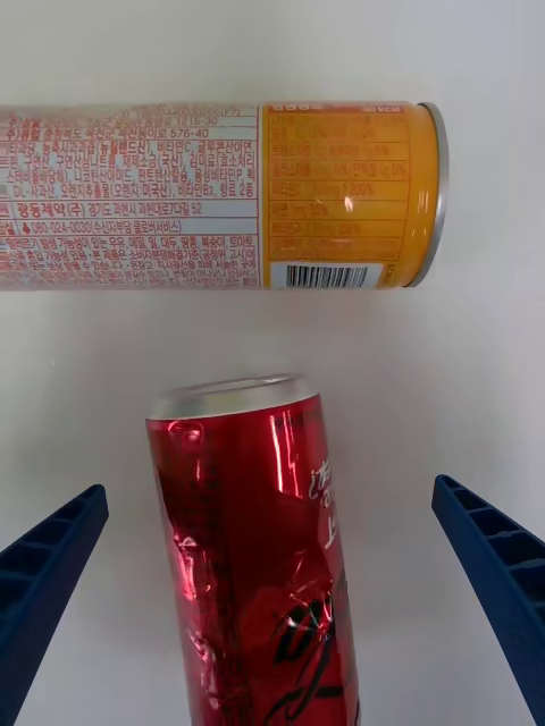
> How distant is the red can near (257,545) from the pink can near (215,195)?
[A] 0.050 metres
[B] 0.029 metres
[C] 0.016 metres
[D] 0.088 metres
[D]
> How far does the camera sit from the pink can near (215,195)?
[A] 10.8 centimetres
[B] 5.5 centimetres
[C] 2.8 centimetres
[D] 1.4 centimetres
[A]
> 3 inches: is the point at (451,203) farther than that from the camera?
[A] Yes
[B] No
[A]
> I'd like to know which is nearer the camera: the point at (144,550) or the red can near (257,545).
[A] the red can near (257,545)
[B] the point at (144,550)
[A]
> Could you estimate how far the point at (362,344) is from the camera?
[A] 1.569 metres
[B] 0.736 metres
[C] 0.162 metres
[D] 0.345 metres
[C]
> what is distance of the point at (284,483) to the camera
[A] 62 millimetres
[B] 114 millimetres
[B]
